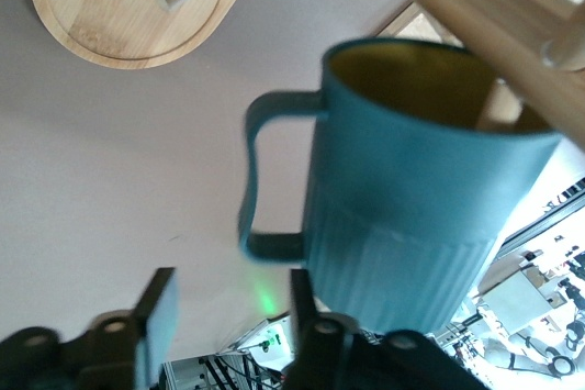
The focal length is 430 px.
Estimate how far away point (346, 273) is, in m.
0.15
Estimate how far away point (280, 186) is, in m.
0.60
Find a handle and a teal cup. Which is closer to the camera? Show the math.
Handle: pixel (260, 246), depth ≈ 17.9 cm
Teal cup: pixel (414, 191), depth ≈ 12.6 cm
Compare the depths: 12.6 < 17.9
Answer: teal cup
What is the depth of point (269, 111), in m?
0.14
